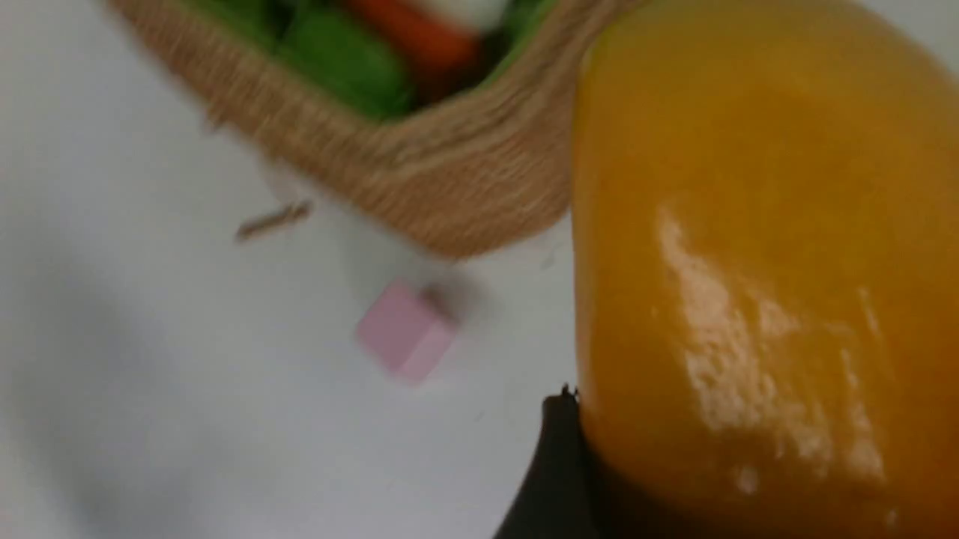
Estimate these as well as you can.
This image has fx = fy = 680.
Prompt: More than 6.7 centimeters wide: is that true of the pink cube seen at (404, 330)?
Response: no

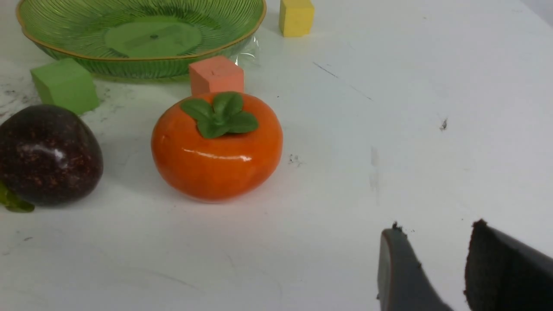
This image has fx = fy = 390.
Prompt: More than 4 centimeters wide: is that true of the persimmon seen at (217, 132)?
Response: yes

